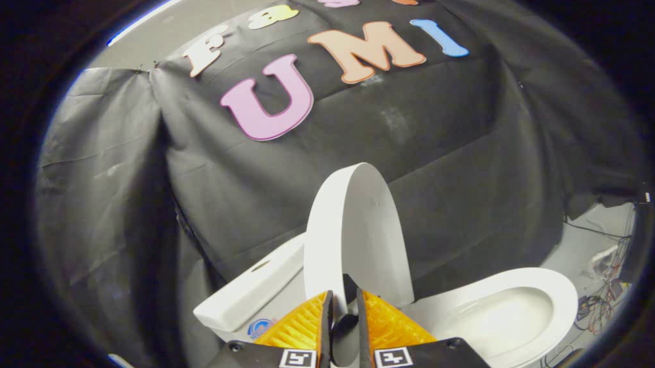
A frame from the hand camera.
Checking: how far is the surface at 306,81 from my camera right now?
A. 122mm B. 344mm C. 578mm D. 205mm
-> C
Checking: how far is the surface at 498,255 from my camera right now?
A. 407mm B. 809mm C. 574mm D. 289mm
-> C
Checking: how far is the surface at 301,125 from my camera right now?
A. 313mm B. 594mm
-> B
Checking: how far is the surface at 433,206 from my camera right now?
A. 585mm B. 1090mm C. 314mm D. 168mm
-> A
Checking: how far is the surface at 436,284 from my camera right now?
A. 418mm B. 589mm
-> B
